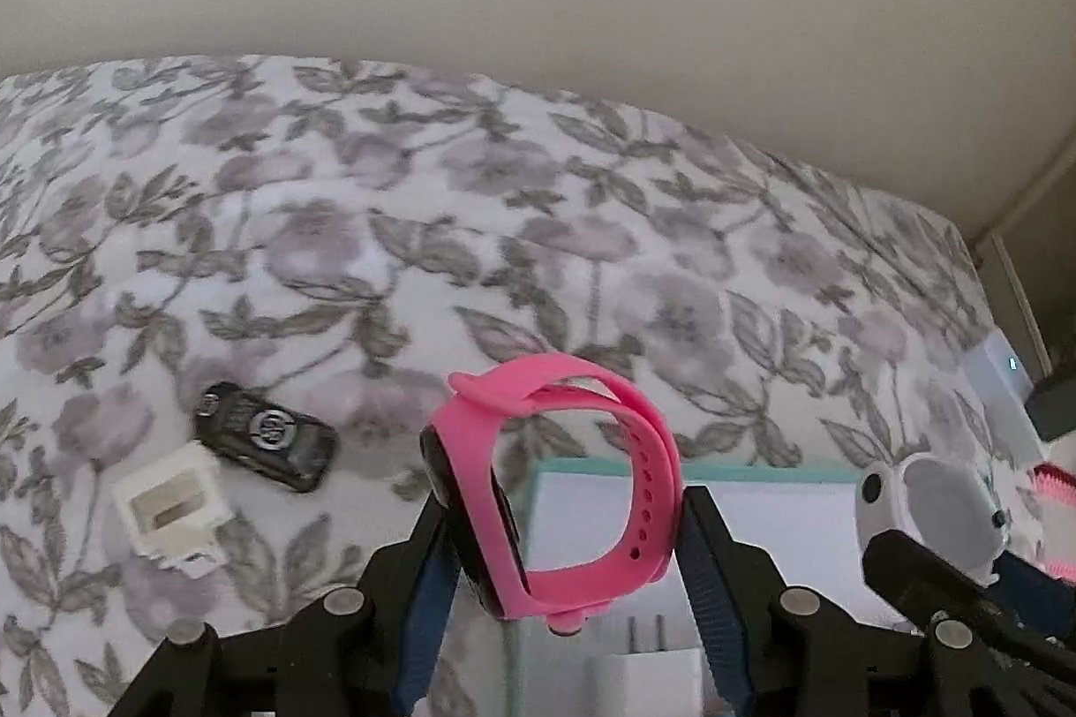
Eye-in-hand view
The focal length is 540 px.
A rope from the camera is just long enough to reach the pink watch. Would it reach the white charger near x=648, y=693 too?
(A) no
(B) yes
Answer:
(A)
Moving straight from the camera at a steady speed, which of the pink watch or the white charger would be reached later?
(A) the pink watch
(B) the white charger
Answer:
(B)
Which has less clearance from the photo's bottom edge, the pink watch or the white charger?
(A) the pink watch
(B) the white charger
Answer:
(B)
